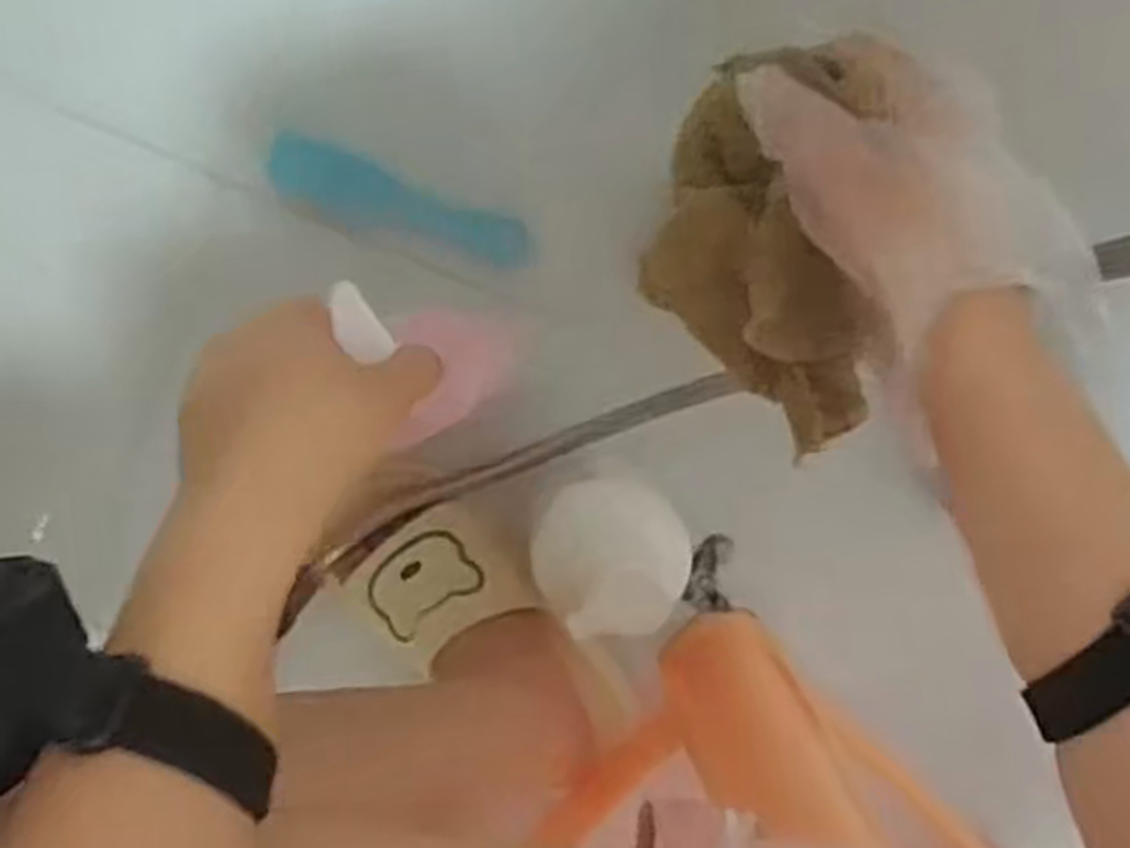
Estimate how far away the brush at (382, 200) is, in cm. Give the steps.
Edges: (266, 160), (532, 257)
Real size across the line of sight: about 18.3 cm
Size in the image = sqrt((532 - 266)^2 + (257 - 160)^2) = 283 px
Focal length: about 1190 px
Distance from the camera = focal length * real size / size in the image = 1190 * 18.3 / 283 = 77.0 cm
